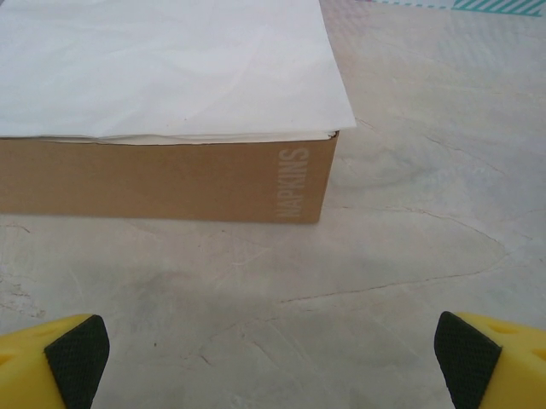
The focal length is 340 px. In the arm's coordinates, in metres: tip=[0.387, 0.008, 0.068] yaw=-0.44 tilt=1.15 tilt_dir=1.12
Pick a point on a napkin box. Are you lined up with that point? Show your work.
Napkin box: pixel (162, 179)
Where the gripper would land, going straight down: (265, 376)
Error right in the image ≈ -0.047 m
Error up in the image ≈ 0.073 m
Image right, in the arm's axes = (cos(yaw), sin(yaw)) = (cos(-0.44), sin(-0.44)) = (0.905, -0.426)
Image up, in the arm's axes = (-sin(yaw), cos(yaw)) = (0.426, 0.905)
Move = error right · image right + error up · image up = -0.047 · (0.905, -0.426) + 0.073 · (0.426, 0.905) = (-0.011, 0.086) m
Target = tip + move = (0.387, 0.008) + (-0.011, 0.086) = (0.376, 0.094) m
Length of the move = √((-0.011)² + 0.086²) = 0.087 m
Lined up (within 0.02 m)? 0.087 ≥ 0.02, so no
